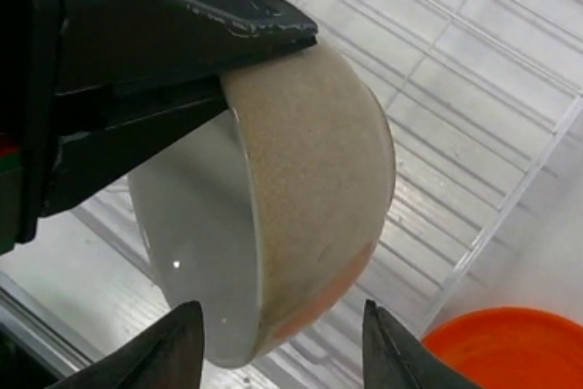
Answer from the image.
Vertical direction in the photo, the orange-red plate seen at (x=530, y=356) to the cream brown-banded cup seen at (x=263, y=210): up.
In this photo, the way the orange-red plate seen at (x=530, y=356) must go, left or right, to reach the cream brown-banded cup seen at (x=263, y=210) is left.
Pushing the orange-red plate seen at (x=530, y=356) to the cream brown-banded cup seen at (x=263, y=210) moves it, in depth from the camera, closer
